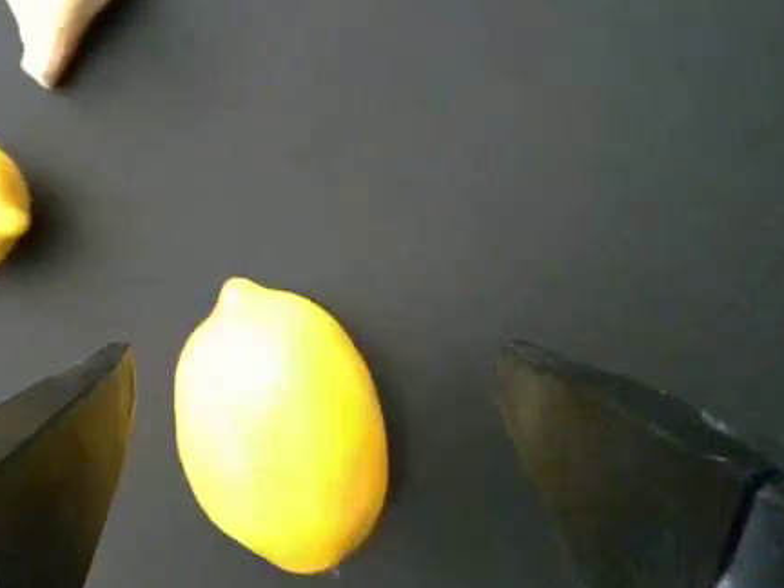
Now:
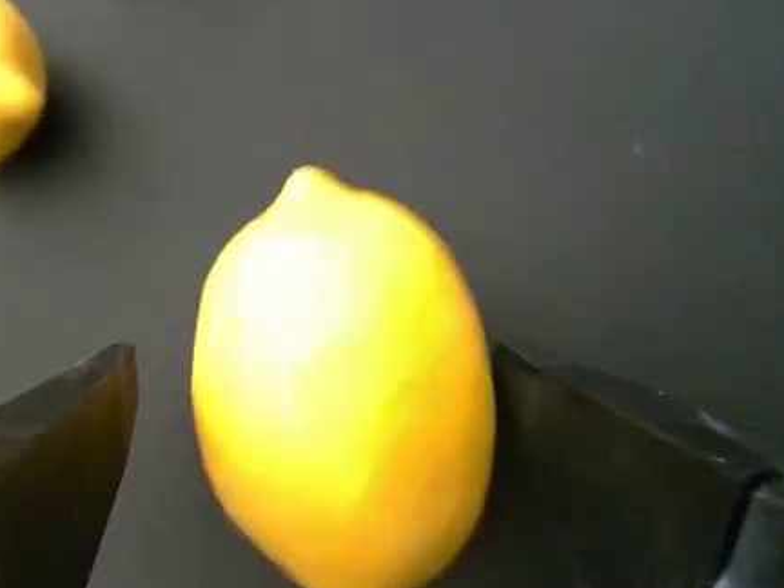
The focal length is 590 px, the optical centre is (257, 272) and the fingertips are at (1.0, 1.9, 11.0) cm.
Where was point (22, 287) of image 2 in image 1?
[26, 357]
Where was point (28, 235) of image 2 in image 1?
[27, 315]
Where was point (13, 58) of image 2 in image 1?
[6, 195]
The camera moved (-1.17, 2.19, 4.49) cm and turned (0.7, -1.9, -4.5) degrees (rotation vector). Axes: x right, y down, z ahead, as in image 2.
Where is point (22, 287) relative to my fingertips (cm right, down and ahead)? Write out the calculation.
Match in image 1: (26, 357)
Lens distortion: small
Without the rotation = (26, 357) rotated by (-0.7, 1.9, 4.5) degrees = (42, 346)
Shift in y = 346 - 287 = 59 px
Pixels from centre = 346 - 272 = 74 px
Depth = (focal length * move down - pixels from centre * move ahead) / shift = (590 * 2.19 - 74 * 4.49) / 59 = (1292.1 - 332.26) / 59 = 959.84 / 59 = 16.3 cm
Right of the camera = (x - centre x) * depth / focal length = (22 - 257) * 16.3 / 590 = -6.5 cm
Down from the camera = (y - centre y) * depth / focal length = (287 - 272) * 16.3 / 590 = 0.4 cm
Offset = (right, down, depth) - fingertips = (-6.5, 0.4, 16.3) - (1.0, 1.9, 11.0) = (-7.5, -1.5, 5.3) cm
Would the fingertips close on that exact spot? no
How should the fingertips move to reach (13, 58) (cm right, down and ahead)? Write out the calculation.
Match in image 1: (6, 195)
Lens distortion: small
Without the rotation = (6, 195) rotated by (-0.7, 1.9, 4.5) degrees = (36, 185)
Shift in y = 185 - 58 = 127 px
Pixels from centre = 185 - 272 = -87 px
Depth = (focal length * move down - pixels from centre * move ahead) / shift = (590 * 2.19 - (-87) * 4.49) / 127 = (1292.1 - (-390.63)) / 127 = 1682.73 / 127 = 13.2 cm
Right of the camera = (x - centre x) * depth / focal length = (13 - 257) * 13.2 / 590 = -5.5 cm
Down from the camera = (y - centre y) * depth / focal length = (58 - 272) * 13.2 / 590 = -4.8 cm
Offset = (right, down, depth) - fingertips = (-5.5, -4.8, 13.2) - (1.0, 1.9, 11.0) = (-6.5, -6.7, 2.2) cm
Would the fingertips close on that exact spot? no
